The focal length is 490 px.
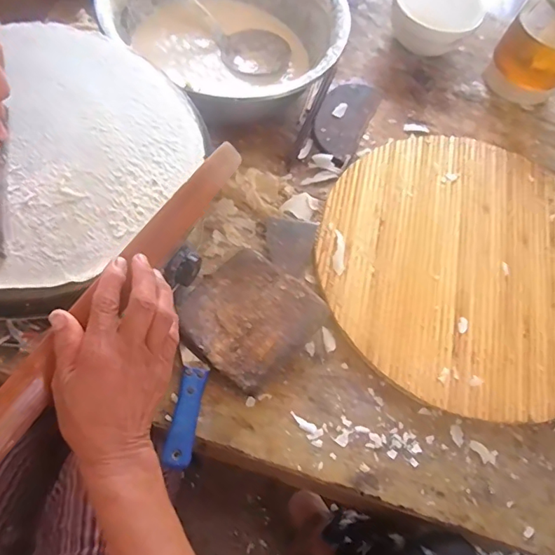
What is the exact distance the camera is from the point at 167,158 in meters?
0.55

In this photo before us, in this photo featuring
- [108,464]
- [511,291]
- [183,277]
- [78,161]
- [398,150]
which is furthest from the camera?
[398,150]

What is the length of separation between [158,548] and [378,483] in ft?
1.03

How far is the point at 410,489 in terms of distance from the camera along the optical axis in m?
0.56

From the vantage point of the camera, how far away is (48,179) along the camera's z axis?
0.49 metres

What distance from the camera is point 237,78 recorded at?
2.699 ft

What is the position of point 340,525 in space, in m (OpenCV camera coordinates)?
(0.090, 0.360, 0.693)

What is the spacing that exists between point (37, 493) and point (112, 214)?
0.32 m

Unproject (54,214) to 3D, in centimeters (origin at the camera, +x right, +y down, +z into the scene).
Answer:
(-21.9, -6.1, 47.8)

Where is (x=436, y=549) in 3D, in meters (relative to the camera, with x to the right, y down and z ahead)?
(0.178, 0.306, 0.540)

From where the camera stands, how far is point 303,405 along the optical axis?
1.915 feet

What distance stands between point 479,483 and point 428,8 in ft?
2.54

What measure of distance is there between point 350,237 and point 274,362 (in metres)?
0.22

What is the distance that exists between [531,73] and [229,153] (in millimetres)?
644

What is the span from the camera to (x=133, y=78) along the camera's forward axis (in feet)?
1.92

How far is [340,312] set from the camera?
2.116 feet

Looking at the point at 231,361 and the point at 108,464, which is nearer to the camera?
the point at 108,464

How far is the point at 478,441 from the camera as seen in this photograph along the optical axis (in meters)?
0.60

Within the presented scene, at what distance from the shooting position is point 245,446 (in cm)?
54.9

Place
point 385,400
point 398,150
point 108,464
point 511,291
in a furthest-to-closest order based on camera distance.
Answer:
point 398,150
point 511,291
point 385,400
point 108,464

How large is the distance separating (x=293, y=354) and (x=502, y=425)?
27.1cm

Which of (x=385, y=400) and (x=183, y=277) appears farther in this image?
(x=385, y=400)
